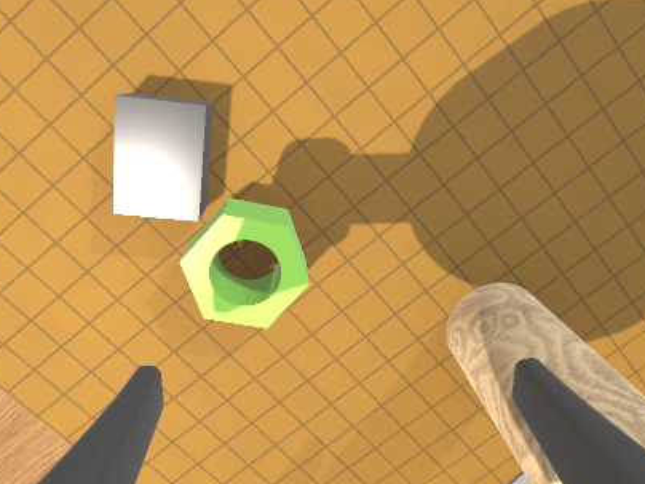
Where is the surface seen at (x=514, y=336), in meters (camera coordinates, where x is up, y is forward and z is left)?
(-0.030, 0.158, -0.064)

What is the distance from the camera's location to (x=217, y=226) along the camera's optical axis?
149 mm

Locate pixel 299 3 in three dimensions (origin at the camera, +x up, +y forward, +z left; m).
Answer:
(0.080, 0.145, 0.008)

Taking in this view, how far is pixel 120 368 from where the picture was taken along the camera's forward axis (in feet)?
0.620

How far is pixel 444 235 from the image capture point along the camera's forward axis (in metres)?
0.180

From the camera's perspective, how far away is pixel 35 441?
47.12 inches

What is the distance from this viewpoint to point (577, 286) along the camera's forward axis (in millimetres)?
193

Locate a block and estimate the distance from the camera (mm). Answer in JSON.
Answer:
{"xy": [162, 155], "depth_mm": 143}

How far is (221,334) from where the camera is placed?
18.7 cm

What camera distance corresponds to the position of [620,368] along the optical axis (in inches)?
8.24

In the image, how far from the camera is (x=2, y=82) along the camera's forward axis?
0.477ft

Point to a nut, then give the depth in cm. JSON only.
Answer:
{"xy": [232, 289], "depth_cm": 16.8}

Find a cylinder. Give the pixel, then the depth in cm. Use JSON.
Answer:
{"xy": [529, 329], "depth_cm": 15.8}
